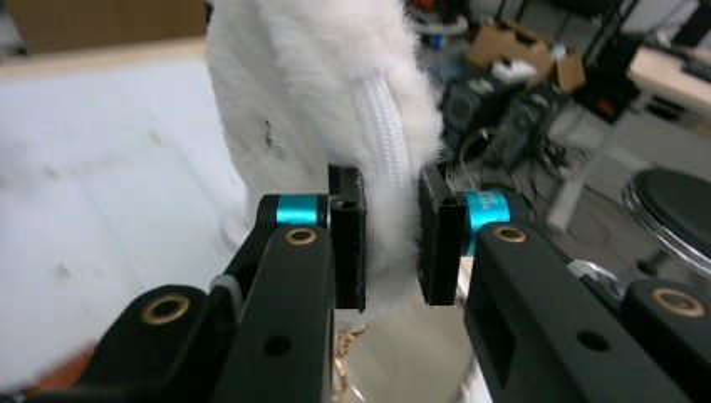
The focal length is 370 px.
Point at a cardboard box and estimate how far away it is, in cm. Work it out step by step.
Pixel: (505, 42)
Opposite edges: (476, 38), (584, 75)
Size in the image = sqrt((584 - 476)^2 + (75 - 38)^2) = 114 px
Real size: about 71.3 cm
Distance = focal length * real size / size in the image = 370 * 71.3 / 114 = 231.4 cm
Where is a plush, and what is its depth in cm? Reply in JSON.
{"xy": [322, 86], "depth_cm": 9.8}
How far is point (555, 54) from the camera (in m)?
2.132
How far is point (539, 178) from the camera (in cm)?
168.6
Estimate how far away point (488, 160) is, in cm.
163.9
